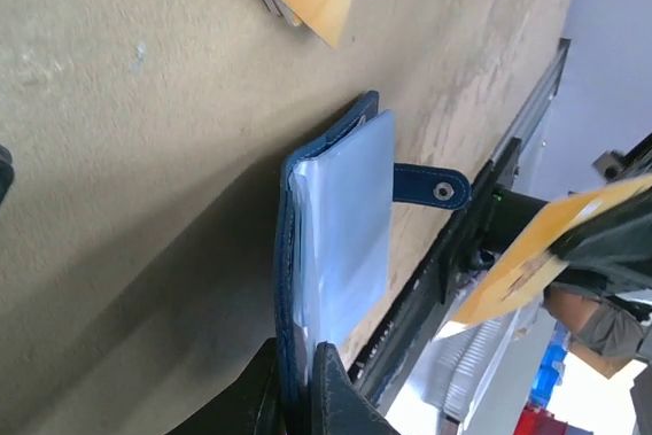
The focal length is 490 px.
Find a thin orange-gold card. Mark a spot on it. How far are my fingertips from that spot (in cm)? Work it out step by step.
Where the fingertips would meet: at (302, 350), depth ≈ 14.8 cm
Thin orange-gold card: at (526, 270), depth ≈ 17.1 cm
Forward = object depth - fingertip depth = 17.1 - 14.8 = 2.3 cm
Right of the fingertips ≈ 7.7 cm
Down from the fingertips ≈ -2.4 cm
Straight-line distance = sqrt(forward^2 + right^2 + down^2) = sqrt(2.3^2 + 7.7^2 + (-2.4)^2) = 8.4 cm
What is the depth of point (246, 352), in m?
0.200
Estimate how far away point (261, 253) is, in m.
0.183
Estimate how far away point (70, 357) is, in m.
0.123
